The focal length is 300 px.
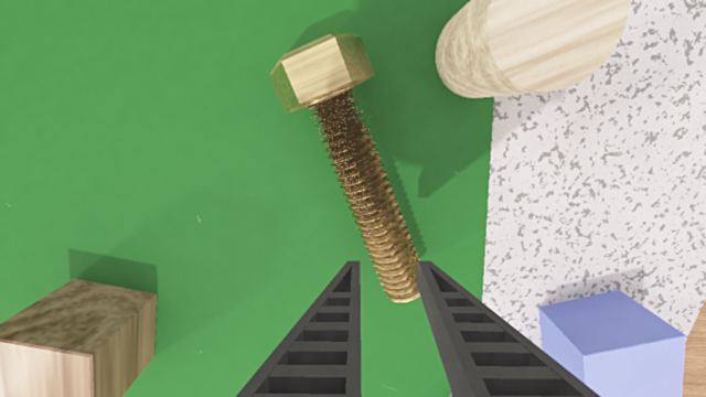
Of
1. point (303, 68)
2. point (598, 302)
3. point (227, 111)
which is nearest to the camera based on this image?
point (303, 68)

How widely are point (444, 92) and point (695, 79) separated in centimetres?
10.4

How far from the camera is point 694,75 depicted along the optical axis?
0.406ft

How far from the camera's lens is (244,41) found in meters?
0.12

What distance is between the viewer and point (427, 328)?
0.522ft

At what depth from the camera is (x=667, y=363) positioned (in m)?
0.13

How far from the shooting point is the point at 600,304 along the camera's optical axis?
0.481 ft

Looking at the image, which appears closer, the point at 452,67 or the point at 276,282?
the point at 452,67

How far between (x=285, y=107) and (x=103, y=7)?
8.3cm

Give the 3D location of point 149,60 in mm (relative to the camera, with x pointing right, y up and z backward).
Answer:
(-83, 56, -122)

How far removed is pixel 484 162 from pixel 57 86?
184 mm

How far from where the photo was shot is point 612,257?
148mm

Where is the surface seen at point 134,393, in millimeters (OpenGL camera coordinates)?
(-126, -112, -172)

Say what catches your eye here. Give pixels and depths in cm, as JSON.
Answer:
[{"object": "block", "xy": [614, 345], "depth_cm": 12.5}, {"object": "cube", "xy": [78, 342], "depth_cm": 11.9}, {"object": "bolt", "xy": [352, 150], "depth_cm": 11.1}, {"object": "cylinder", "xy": [527, 44], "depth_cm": 7.6}]

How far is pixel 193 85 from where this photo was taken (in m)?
0.12

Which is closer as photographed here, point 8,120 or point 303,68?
point 303,68

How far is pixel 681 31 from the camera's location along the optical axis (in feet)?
0.39

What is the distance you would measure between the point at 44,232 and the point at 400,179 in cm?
17.1
